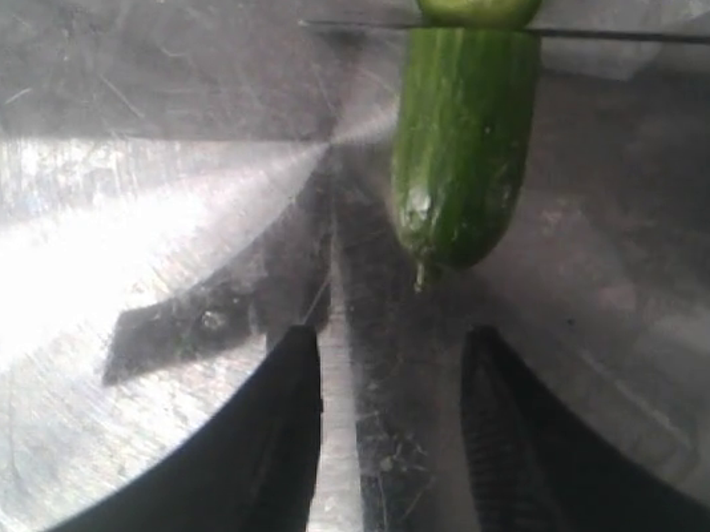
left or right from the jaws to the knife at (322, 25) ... left
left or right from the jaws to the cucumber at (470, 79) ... right
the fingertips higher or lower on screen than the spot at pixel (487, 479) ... higher
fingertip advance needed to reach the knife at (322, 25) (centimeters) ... 3.7
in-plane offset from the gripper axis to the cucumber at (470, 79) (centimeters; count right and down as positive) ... 1.2, -5.3
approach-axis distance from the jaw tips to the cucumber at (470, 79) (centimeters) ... 0.5
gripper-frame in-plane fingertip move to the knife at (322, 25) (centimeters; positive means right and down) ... -1.4, -5.8
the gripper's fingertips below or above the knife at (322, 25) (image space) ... below
